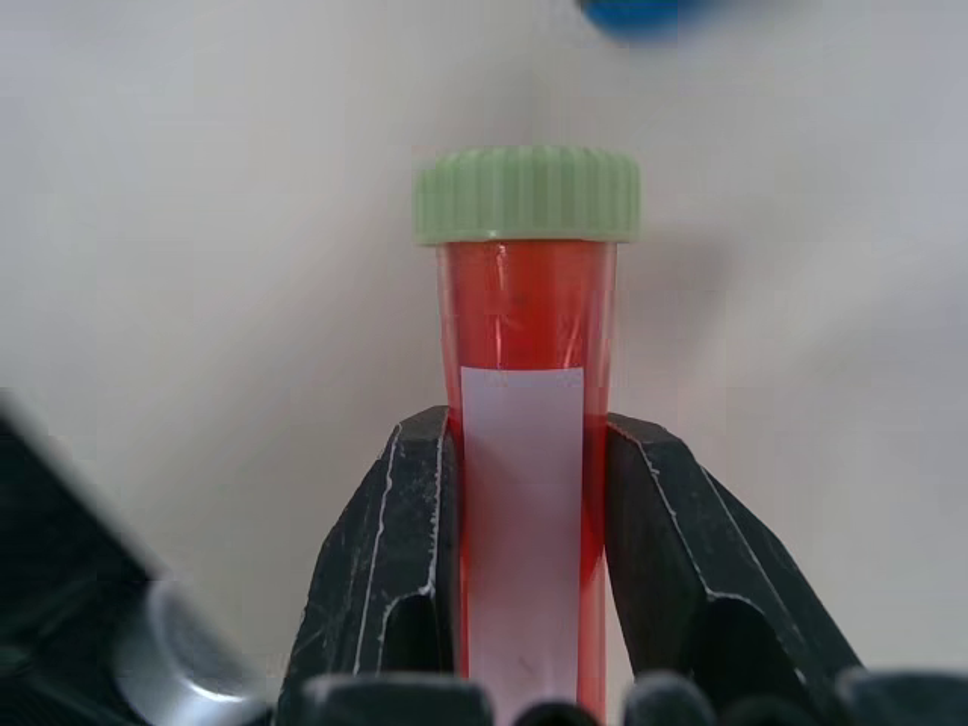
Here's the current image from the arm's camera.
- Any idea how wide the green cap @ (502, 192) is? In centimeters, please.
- 1.2 cm.
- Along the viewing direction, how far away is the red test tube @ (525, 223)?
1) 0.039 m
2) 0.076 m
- 2
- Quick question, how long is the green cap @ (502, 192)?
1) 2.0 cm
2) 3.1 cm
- 2
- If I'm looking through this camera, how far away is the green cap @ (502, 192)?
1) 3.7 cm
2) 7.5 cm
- 2
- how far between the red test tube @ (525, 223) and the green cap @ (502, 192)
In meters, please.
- 0.005 m.
